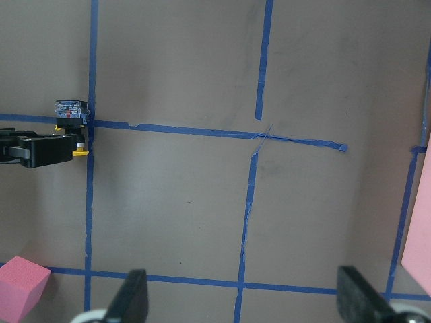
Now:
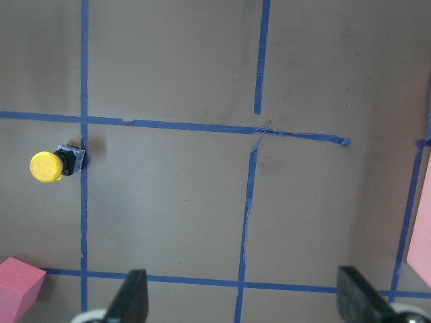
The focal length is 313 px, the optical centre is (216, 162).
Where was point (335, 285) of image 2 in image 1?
[334, 286]
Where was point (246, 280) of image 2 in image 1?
[245, 280]
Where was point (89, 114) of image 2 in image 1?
[96, 118]
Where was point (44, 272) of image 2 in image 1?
[49, 271]
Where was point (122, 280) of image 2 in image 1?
[123, 279]
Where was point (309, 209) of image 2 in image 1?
[307, 212]
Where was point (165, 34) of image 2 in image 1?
[170, 42]
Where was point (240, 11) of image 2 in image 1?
[243, 21]
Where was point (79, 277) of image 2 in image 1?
[83, 276]
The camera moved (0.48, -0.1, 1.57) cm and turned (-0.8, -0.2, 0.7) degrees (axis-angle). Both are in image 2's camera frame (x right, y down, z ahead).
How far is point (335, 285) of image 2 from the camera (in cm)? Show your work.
Same point in image 1: (334, 286)
Lens distortion: small
Corrected for the turn = (334, 286) rotated by (0.8, 0.2, -0.7) degrees = (336, 280)
Disparity in y = 280 − 285 = -5 px, too small to triangulate
Estimated depth ≈ 47.6 cm
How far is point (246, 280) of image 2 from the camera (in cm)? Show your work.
Same point in image 1: (245, 280)
Lens distortion: small
Corrected for the turn = (245, 280) rotated by (0.8, 0.2, -0.7) degrees = (247, 275)
Disparity in y = 275 − 280 = -5 px, too small to triangulate
Estimated depth ≈ 47.6 cm
